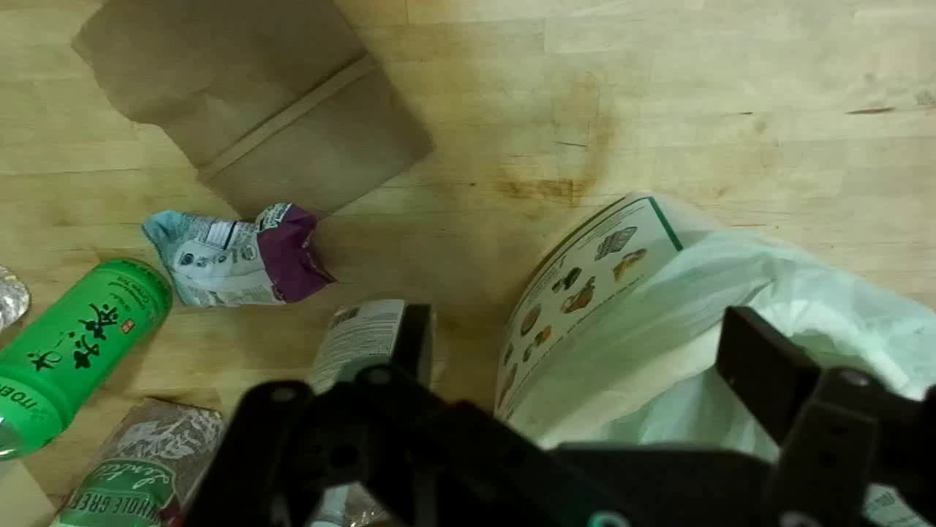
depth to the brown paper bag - 38.3 cm
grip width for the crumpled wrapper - 6.6 cm
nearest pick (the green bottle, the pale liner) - the pale liner
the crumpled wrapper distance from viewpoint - 39.5 cm
